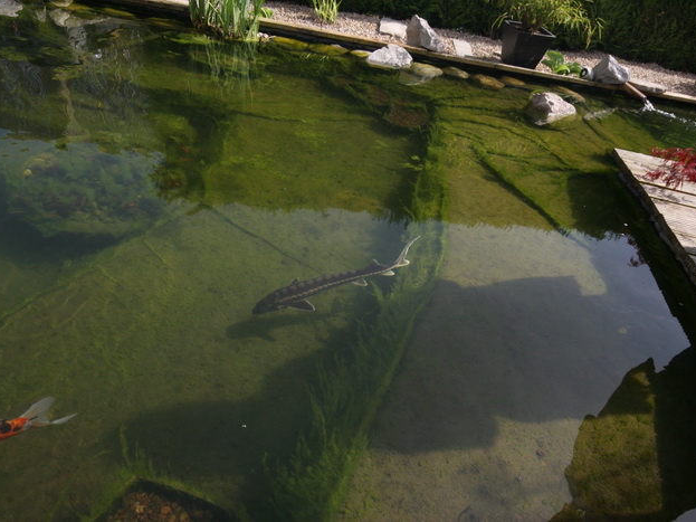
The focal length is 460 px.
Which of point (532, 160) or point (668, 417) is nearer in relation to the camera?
point (668, 417)

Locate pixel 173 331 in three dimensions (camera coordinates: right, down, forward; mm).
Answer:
(-871, 352, 2338)

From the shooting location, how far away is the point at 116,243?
275cm

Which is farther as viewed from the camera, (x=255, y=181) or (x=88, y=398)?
(x=255, y=181)

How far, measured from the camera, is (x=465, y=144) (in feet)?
15.1

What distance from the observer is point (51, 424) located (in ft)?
6.16

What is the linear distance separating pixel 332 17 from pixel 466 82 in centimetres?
257

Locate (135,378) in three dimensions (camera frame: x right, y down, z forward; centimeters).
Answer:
(-95, 53, 210)

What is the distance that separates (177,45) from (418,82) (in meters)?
3.16

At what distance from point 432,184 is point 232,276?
1897 mm

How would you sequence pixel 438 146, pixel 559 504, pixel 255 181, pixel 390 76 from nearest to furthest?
pixel 559 504 → pixel 255 181 → pixel 438 146 → pixel 390 76

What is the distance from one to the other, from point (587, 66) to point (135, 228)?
7826mm

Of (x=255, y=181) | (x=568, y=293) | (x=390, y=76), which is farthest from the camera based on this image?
(x=390, y=76)

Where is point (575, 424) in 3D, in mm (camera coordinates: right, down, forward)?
(1086, 776, 2169)

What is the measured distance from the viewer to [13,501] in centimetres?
165

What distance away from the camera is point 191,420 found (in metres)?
1.97

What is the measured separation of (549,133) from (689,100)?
3343 mm

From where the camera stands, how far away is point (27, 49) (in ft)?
17.0

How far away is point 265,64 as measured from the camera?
5.88 metres

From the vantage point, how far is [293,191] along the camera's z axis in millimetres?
3468

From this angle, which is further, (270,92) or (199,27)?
(199,27)

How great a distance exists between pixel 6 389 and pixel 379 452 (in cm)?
158

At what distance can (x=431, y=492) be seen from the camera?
1.83 m
